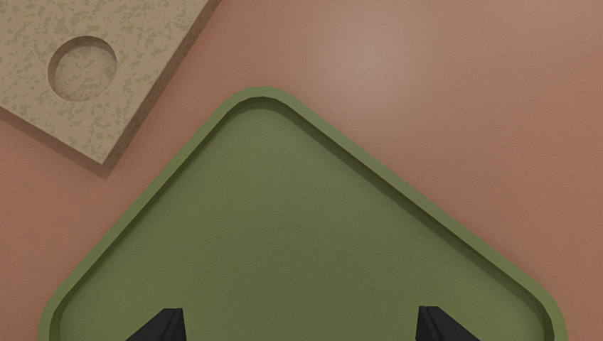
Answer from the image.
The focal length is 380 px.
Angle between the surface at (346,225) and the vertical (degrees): 90 deg
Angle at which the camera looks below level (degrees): 79 deg
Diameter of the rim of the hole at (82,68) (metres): 0.04 m
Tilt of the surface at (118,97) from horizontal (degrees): 0 deg
